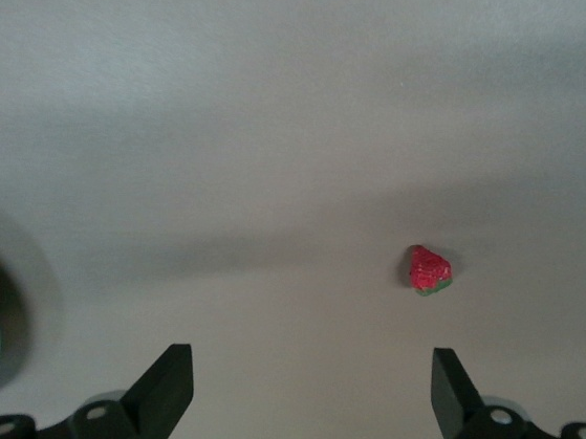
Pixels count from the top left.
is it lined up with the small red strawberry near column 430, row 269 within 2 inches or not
No

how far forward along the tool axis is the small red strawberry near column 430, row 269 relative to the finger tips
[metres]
0.136

